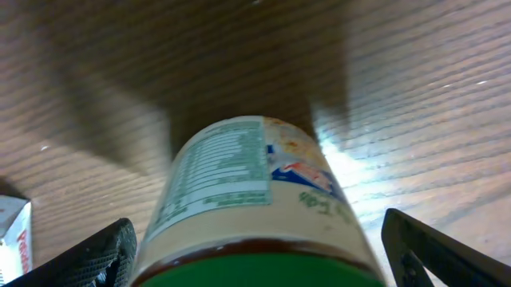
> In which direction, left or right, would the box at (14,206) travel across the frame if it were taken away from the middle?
Left.
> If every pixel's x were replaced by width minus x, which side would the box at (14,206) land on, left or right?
Right.
